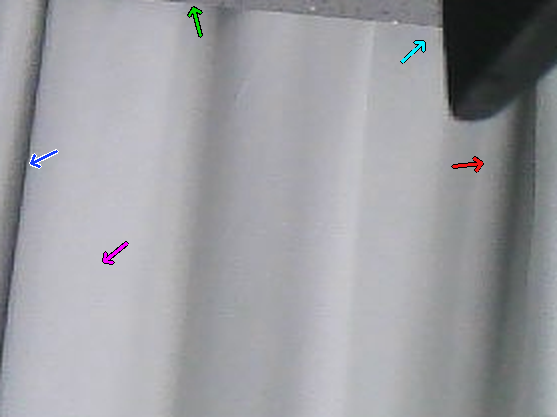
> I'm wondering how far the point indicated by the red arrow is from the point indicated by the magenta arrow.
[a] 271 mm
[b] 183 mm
a
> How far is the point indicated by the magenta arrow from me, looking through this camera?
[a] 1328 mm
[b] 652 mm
b
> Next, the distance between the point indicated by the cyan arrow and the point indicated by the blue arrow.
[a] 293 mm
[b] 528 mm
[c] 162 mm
a
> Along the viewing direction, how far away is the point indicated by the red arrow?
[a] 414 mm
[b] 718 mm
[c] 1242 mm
b
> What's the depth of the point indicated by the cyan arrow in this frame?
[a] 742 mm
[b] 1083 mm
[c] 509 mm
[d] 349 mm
a
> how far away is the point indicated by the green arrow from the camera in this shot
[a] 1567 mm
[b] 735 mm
b
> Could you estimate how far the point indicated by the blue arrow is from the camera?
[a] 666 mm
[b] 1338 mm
a
